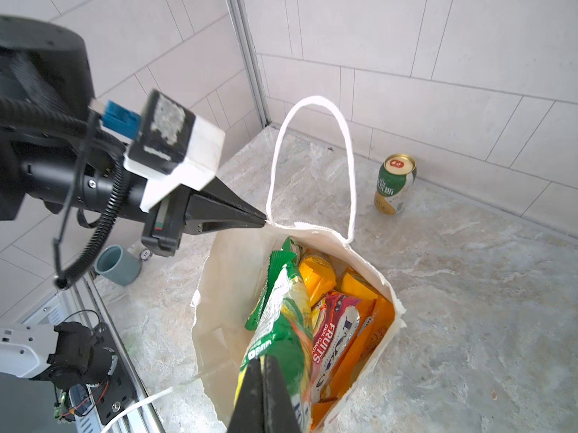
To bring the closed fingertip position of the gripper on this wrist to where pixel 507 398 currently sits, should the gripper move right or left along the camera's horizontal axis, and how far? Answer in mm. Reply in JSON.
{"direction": "right", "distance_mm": 319}

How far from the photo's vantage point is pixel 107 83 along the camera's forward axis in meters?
0.538

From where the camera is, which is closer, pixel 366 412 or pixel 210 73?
pixel 366 412

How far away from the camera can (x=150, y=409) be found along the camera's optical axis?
408 millimetres

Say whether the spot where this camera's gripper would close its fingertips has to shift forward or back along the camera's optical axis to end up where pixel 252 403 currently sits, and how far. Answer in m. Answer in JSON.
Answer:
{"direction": "back", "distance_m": 0.024}

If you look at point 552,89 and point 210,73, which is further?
point 210,73

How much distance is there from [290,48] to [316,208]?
1.300 ft

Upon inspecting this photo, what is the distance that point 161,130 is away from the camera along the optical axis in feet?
0.405

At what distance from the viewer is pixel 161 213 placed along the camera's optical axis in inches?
7.63

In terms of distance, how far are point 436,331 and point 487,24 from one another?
444mm

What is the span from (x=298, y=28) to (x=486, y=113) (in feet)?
1.404

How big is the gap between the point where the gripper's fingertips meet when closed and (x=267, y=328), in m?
0.055

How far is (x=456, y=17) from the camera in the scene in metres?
0.427

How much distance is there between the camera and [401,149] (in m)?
0.627

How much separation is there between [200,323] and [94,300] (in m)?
0.531

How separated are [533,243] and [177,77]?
85.5cm

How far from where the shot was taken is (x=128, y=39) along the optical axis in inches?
21.28

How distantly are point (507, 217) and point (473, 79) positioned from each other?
0.258m

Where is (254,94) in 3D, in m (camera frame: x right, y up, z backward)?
(-0.124, 0.383, -0.842)

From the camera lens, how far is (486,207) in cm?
55.3

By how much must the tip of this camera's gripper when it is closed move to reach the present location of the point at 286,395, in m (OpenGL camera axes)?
(0.011, 0.007, 0.020)

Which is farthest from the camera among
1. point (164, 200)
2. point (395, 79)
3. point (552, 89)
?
point (395, 79)

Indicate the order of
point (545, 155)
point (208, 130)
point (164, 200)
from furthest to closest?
point (545, 155), point (164, 200), point (208, 130)

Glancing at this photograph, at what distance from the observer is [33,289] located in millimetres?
568

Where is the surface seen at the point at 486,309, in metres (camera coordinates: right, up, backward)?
(0.327, -0.147, -0.439)

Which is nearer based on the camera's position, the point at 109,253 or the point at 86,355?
the point at 86,355

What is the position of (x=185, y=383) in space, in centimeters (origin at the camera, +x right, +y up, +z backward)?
(-19.2, -28.9, -41.5)
